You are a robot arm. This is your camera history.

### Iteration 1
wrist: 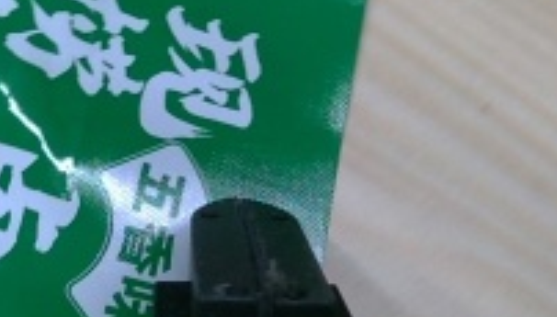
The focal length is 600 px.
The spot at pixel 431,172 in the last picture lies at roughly 14 cm from the camera.
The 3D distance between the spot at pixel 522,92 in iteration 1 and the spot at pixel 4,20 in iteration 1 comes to 12 cm.

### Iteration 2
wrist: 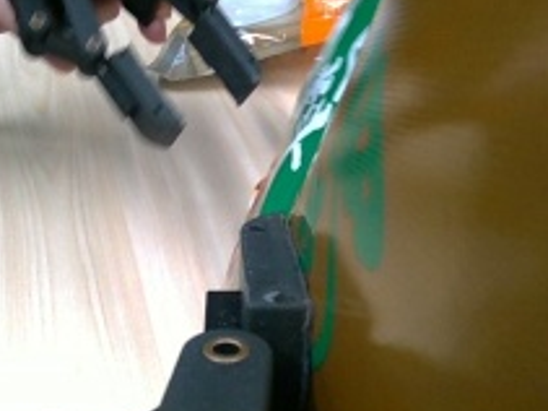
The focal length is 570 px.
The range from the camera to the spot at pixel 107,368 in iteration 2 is 25 cm.
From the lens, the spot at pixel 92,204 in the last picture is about 32 cm away.
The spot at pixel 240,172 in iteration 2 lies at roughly 33 cm from the camera.
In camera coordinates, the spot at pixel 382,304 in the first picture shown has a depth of 13 cm.
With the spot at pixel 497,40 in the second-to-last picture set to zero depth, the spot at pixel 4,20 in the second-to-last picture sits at -3 cm.
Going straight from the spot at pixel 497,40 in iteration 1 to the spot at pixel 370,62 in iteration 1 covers 3 cm.
